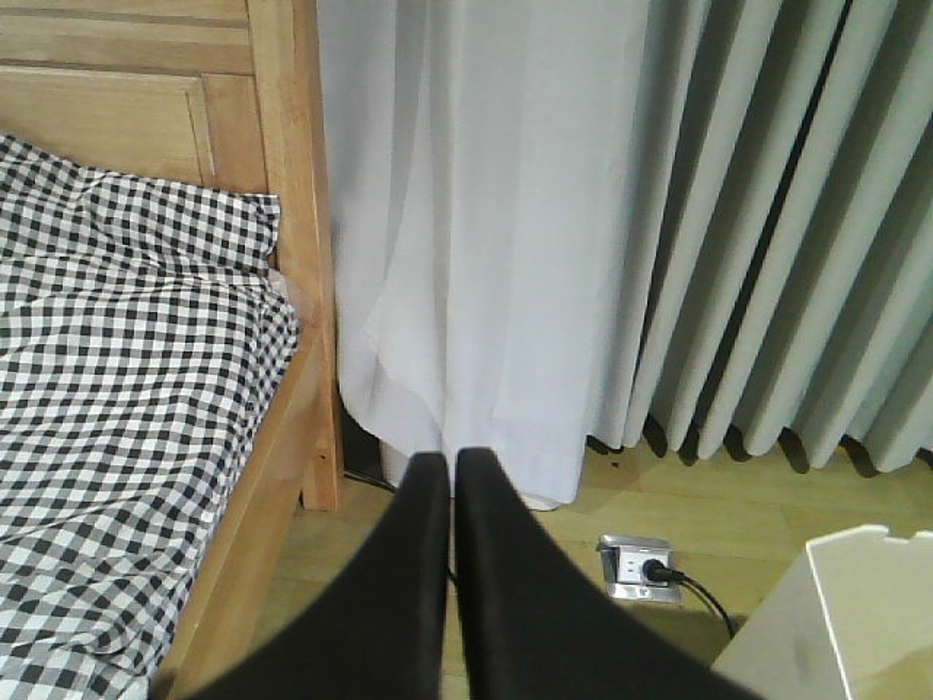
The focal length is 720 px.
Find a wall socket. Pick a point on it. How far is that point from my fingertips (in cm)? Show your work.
Where the fingertips would meet: pixel (452, 498), depth ≈ 12.0 cm
Wall socket: pixel (623, 553), depth ≈ 119.8 cm
Forward = object depth - fingertip depth = 119.8 - 12.0 = 107.8 cm
Right of the fingertips ≈ 28.5 cm
Down from the fingertips ≈ 35.8 cm
Total distance = √(forward² + right² + down²) = √(107.8² + 28.5² + 35.8²) = 117.1 cm
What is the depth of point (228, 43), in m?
0.831
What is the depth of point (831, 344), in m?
1.305
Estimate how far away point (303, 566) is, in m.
1.181
